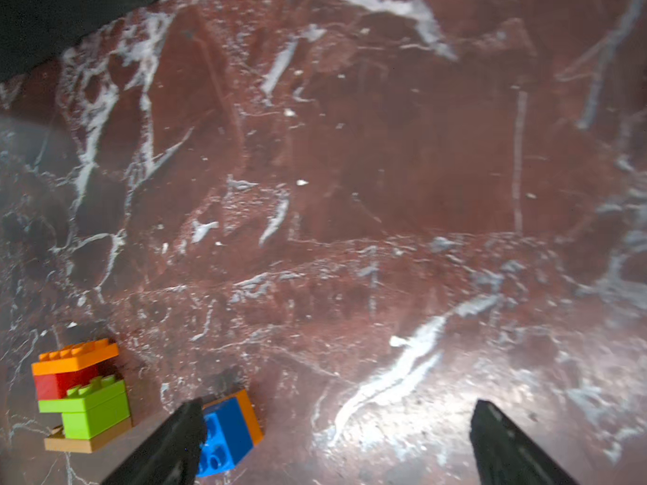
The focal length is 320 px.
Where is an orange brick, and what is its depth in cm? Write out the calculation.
Position in the image: (74, 357)
Edges: (32, 368), (117, 347)
Size in pixels = √((117 − 32)² + (368 − 347)²) = 88 px
Real size ≈ 7.0 cm
Distance from the camera = focal length × real size ÷ size in pixels = 320 × 7.0 ÷ 88 = 25.5 cm
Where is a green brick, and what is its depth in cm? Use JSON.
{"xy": [84, 398], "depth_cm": 23.8}
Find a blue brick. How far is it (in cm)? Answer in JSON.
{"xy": [228, 445], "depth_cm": 18.7}
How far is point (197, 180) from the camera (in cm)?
22.4
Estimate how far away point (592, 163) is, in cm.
13.6
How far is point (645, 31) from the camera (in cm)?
12.7
